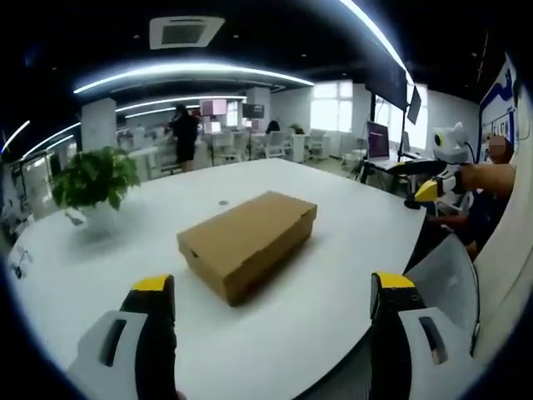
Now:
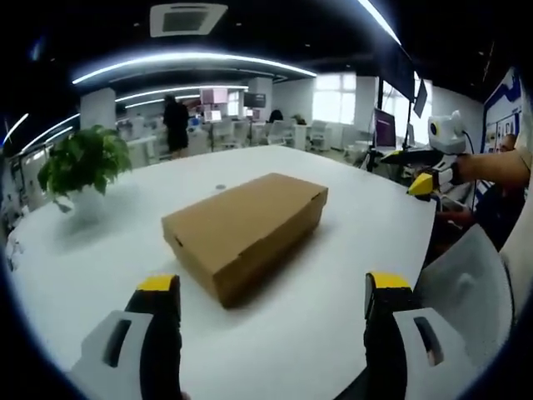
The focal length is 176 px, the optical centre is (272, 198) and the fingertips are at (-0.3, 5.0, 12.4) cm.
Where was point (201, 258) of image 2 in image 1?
[213, 266]
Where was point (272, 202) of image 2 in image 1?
[269, 220]
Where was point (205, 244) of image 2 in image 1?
[216, 255]
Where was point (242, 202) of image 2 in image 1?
[244, 219]
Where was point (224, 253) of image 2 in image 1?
[231, 261]
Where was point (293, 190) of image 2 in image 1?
[286, 208]
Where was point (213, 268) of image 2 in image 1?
[223, 274]
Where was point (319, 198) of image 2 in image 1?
[308, 215]
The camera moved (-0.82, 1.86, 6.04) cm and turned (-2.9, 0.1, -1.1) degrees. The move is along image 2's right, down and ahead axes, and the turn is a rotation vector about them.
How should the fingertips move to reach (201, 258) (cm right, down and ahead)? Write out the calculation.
Match in image 1: (213, 266)
Lens distortion: small
With the camera's turn undone = (213, 266) rotated by (2.9, -0.1, 1.1) degrees = (213, 255)
Disparity in x = 213 - 201 = 12 px
Pixels from centre = 213 - 272 = -59 px
Depth = (focal length * move right - pixels from centre * move ahead) / disparity = (176 * (-0.82) - (-59) * 6.04) / 12 = (-144.32 - (-356.36)) / 12 = 212.04 / 12 = 17.7 cm
Right of the camera ~ -8.0 cm
Down from the camera ~ 6.7 cm
Offset = (right, down, depth) - fingertips = (-8.0, 6.7, 17.7) - (-0.3, 5.0, 12.4) = (-7.7, 1.7, 5.3) cm
Would closing now pinch that exact spot? no
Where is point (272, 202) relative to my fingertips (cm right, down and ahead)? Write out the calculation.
Match in image 1: (269, 220)
Lens distortion: small
With the camera's turn undone = (269, 220) rotated by (2.9, -0.1, 1.1) degrees = (268, 211)
Disparity in y = 211 - 202 = 9 px, too small to triangulate
Depth ~ 30.8 cm
Right of the camera = (x - centre x) * depth / focal length = (272 - 272) * 30.8 / 176 = 0.0 cm
Down from the camera = (y - centre y) * depth / focal length = (202 - 198) * 30.8 / 176 = 0.7 cm
Offset = (right, down, depth) - fingertips = (0.0, 0.7, 30.8) - (-0.3, 5.0, 12.4) = (0.3, -4.3, 18.4) cm
Would closing now pinch that exact spot? no
